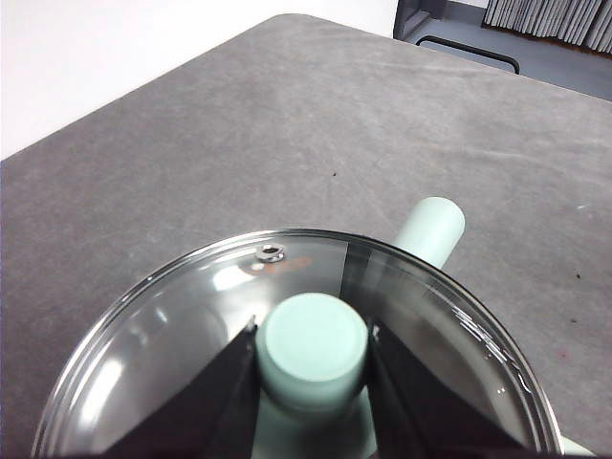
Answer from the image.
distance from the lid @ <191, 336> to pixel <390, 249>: 3.5 in
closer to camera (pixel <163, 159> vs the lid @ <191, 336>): The lid @ <191, 336>
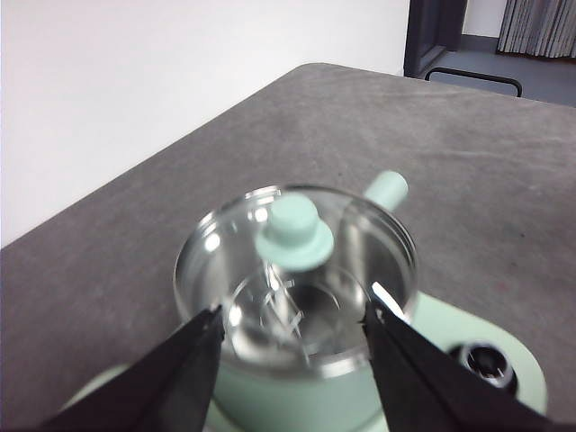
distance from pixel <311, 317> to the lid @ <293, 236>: 3.6 in
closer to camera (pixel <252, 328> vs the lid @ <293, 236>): The lid @ <293, 236>
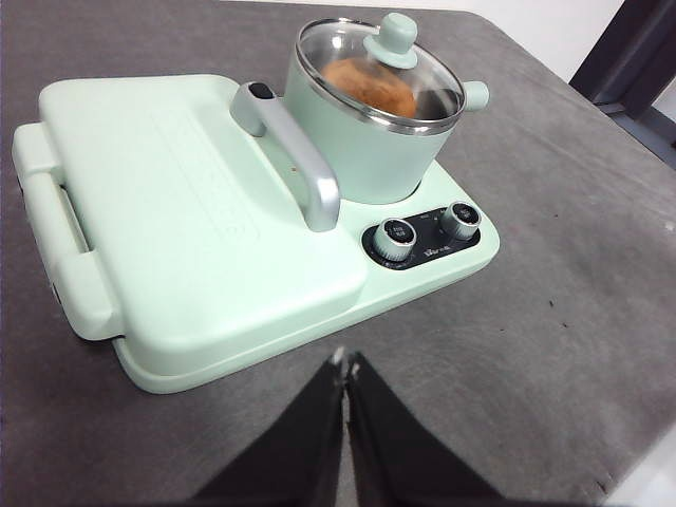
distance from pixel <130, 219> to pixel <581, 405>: 16.0 in
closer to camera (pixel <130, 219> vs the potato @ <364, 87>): Pixel <130, 219>
